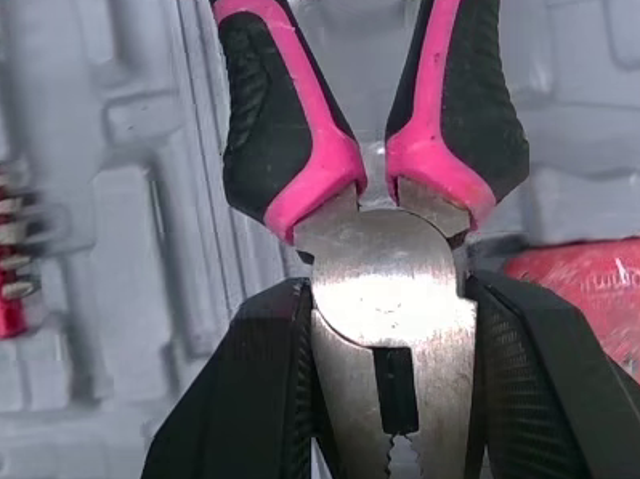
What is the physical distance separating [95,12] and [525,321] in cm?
15.0

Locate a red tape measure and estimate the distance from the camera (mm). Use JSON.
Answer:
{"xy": [629, 314], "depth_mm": 152}

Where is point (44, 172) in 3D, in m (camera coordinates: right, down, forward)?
(-0.078, -0.019, 0.176)

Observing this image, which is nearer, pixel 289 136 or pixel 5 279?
pixel 289 136

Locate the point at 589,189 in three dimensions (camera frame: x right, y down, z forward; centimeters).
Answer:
(6.9, -1.3, 16.0)

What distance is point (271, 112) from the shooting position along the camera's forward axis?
0.090 m

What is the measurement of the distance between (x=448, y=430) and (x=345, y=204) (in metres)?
0.034

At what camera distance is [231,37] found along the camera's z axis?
3.71 inches

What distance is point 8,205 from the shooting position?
17.2cm

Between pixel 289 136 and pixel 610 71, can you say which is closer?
pixel 289 136

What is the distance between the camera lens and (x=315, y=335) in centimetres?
8.4

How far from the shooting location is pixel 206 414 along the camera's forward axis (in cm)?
6.7

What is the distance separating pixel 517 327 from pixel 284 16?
5.6 cm

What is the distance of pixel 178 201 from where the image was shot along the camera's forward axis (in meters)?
0.168

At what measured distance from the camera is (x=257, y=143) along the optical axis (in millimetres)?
89

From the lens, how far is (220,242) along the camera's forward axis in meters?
0.167

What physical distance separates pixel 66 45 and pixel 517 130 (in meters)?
0.137
